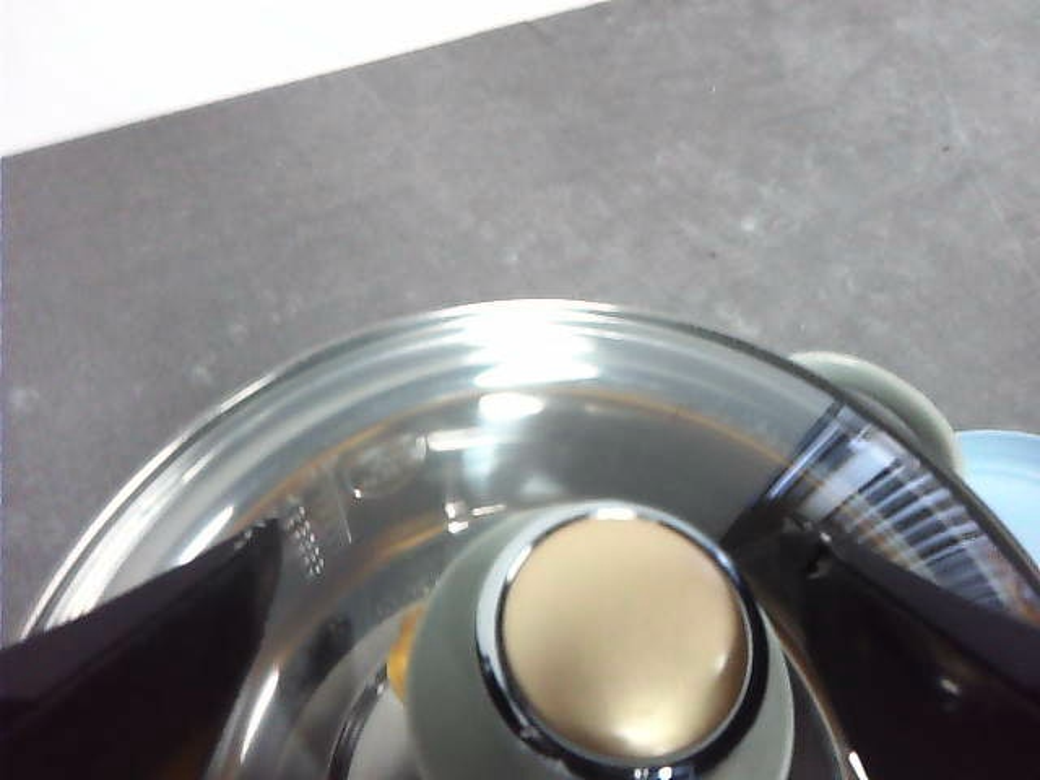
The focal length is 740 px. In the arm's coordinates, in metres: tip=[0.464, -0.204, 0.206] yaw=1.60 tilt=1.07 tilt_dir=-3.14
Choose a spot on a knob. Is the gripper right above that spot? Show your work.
Knob: pixel (626, 637)
Going straight down, the gripper lands at: (531, 539)
Offset right in the picture ≈ 0.014 m
Offset up in the picture ≈ -0.019 m
Picture right, in the arm's axes = (cos(yaw), sin(yaw)) = (cos(1.60), sin(1.60)) = (-0.029, 1.000)
Picture up, in the arm's axes = (-sin(yaw), cos(yaw)) = (-1.000, -0.029)
Move = offset right * picture right + offset up * picture up = 0.014 * (-0.029, 1.000) + (-0.019) * (-1.000, -0.029) = (0.019, 0.015) m
New position = tip + move = (0.464, -0.204) + (0.019, 0.015) = (0.483, -0.189) m
Length of the move = sqrt(0.019^2 + 0.015^2) = 0.024 m
Lined up (within 0.02 m)? 0.024 >= 0.02, so no
